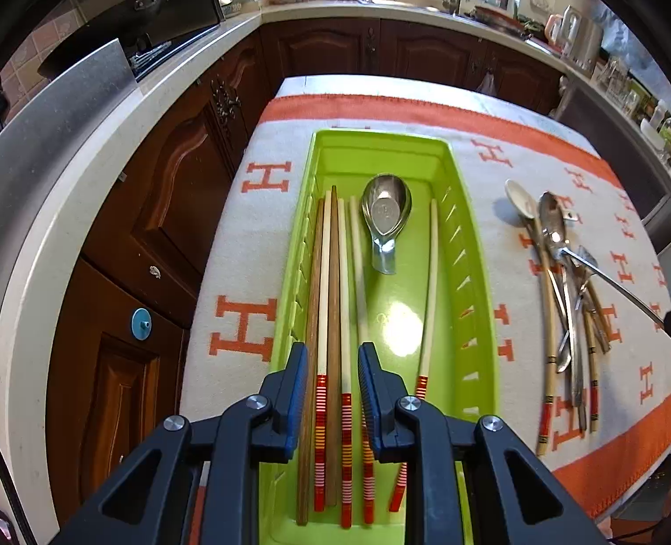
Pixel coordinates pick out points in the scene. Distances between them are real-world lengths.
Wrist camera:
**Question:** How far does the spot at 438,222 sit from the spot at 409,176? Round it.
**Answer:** roughly 6 cm

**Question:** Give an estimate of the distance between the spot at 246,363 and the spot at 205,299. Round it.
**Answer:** Looks like 6 cm.

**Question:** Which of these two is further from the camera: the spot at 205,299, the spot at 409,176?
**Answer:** The spot at 409,176 sits farther back.

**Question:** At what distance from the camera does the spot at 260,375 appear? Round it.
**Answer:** It's roughly 16 cm from the lens.

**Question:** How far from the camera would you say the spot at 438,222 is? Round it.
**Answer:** Somewhere near 21 cm.

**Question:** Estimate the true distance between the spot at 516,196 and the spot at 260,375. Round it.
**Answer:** The distance is about 28 cm.

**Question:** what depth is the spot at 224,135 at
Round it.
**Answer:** 46 cm or so.

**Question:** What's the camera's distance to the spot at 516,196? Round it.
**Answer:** Close to 22 cm.

